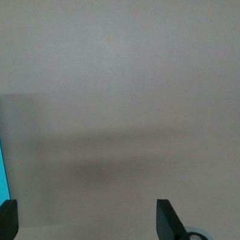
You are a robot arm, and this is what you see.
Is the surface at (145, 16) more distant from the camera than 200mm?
Yes.
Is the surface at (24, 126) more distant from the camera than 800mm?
No.
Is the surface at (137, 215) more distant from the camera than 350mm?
Yes.
